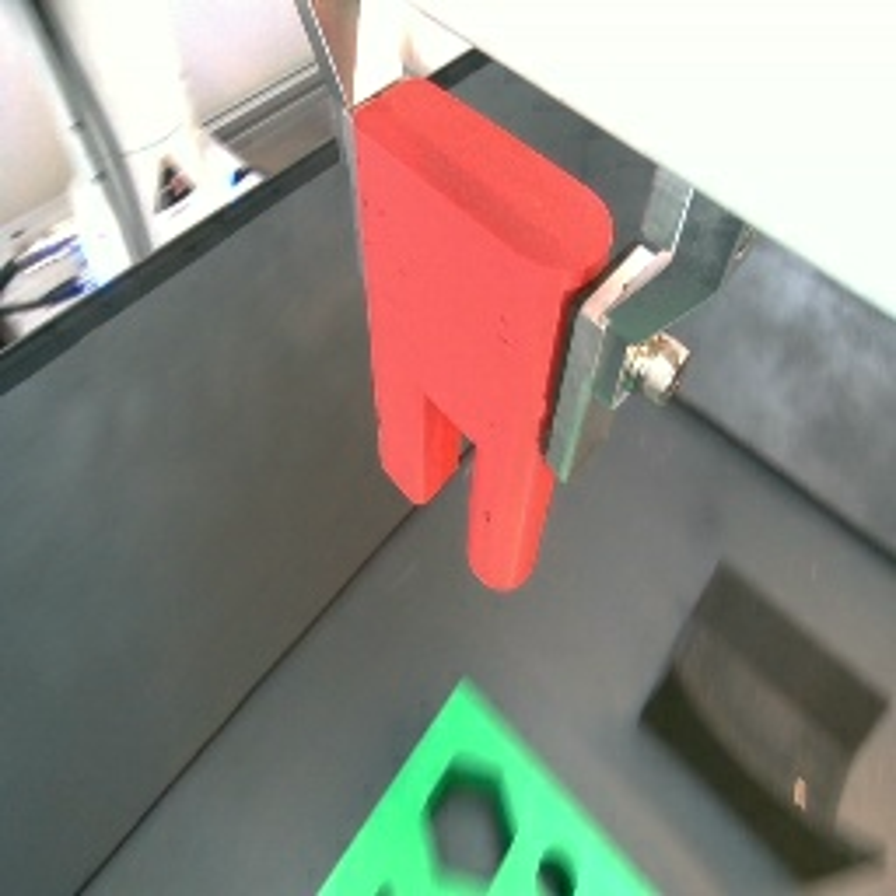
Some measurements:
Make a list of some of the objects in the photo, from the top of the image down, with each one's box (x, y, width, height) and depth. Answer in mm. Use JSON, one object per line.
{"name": "black plastic block", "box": [644, 567, 245, 311], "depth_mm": 383}
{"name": "green board with holes", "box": [322, 682, 332, 214], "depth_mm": 305}

